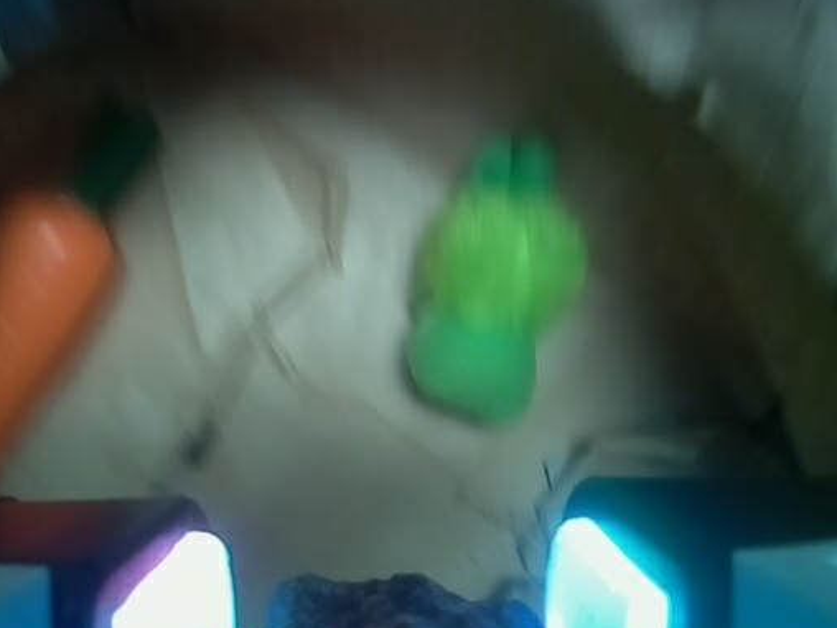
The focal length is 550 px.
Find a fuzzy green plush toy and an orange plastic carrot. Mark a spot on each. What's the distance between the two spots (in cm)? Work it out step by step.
Fuzzy green plush toy: pixel (506, 257), depth ≈ 13.3 cm
Orange plastic carrot: pixel (48, 266), depth ≈ 14.2 cm
Difference in the image plane ≈ 11.9 cm
Depth difference = 14.2 - 13.3 = 0.9 cm
Straight-line distance = √(difference in the image plane² + depth difference²) = √(11.9² + 0.9²) = 11.9 cm
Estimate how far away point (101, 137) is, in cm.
15.0
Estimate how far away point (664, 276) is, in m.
0.16
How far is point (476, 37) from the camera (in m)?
0.15
